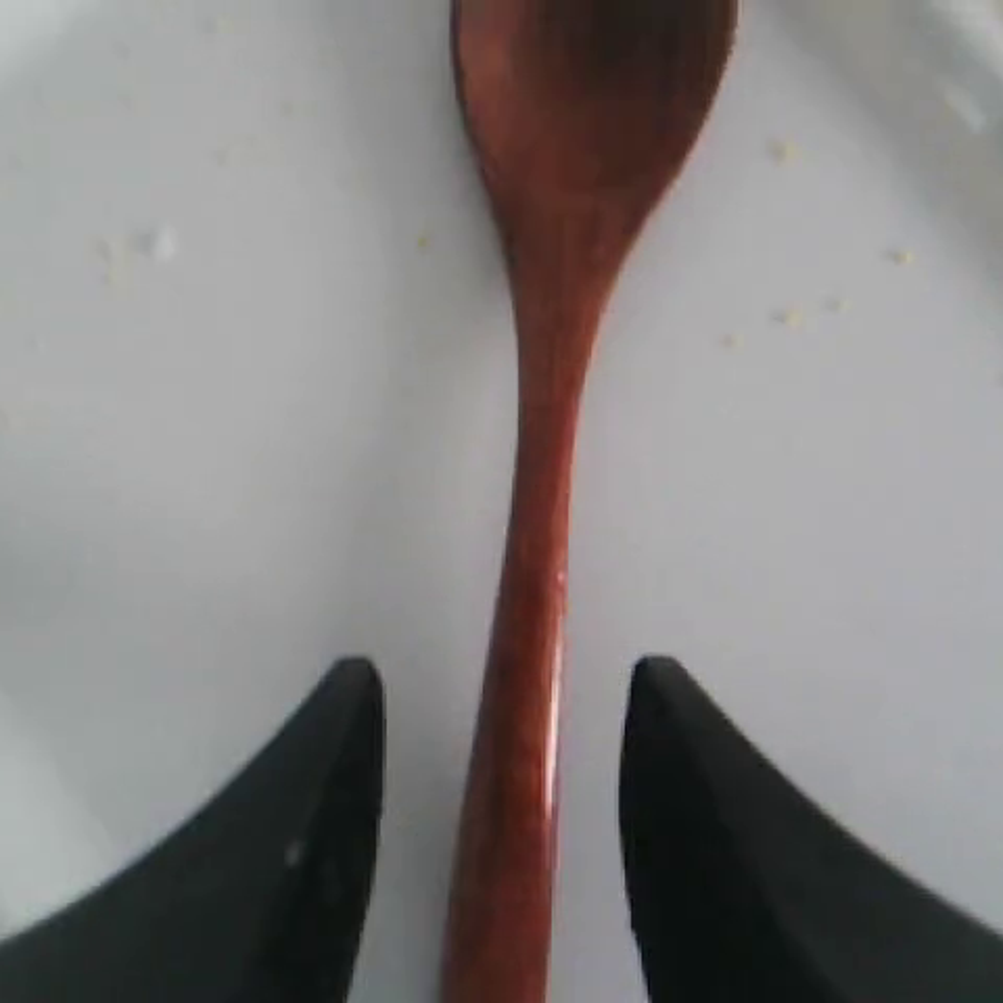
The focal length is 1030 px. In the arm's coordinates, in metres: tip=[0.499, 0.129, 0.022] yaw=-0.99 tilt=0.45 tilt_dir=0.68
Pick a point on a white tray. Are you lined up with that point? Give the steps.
White tray: at (157, 490)
Where the gripper would land: (512, 712)
Error right in the picture ~ -0.052 m
Error up in the picture ~ 0.028 m
Picture right, in the arm's axes = (cos(yaw), sin(yaw)) = (cos(-0.99), sin(-0.99)) = (0.549, -0.836)
Picture up, in the arm's axes = (-sin(yaw), cos(yaw)) = (0.836, 0.549)
Move = error right * picture right + error up * picture up = -0.052 * (0.549, -0.836) + 0.028 * (0.836, 0.549) = (-0.005, 0.059) m
Goal = tip + move = (0.499, 0.129) + (-0.005, 0.059) = (0.494, 0.188) m
Distance to move = sqrt((-0.005)**2 + 0.059**2) = 0.059 m
Lined up (within 0.02 m)? 0.059 >= 0.02, so no
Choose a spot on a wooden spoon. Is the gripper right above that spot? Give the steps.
Wooden spoon: at (586, 95)
Where the gripper would land: (512, 712)
Error right in the picture ~ 0.008 m
Error up in the picture ~ 0.082 m
Picture right, in the arm's axes = (cos(yaw), sin(yaw)) = (cos(-0.99), sin(-0.99)) = (0.549, -0.836)
Picture up, in the arm's axes = (-sin(yaw), cos(yaw)) = (0.836, 0.549)
Move = error right * picture right + error up * picture up = 0.008 * (0.549, -0.836) + 0.082 * (0.836, 0.549) = (0.073, 0.038) m
Goal = tip + move = (0.499, 0.129) + (0.073, 0.038) = (0.572, 0.167) m
Distance to move = sqrt(0.073**2 + 0.038**2) = 0.082 m
Lined up (within 0.02 m)? 0.082 >= 0.02, so no
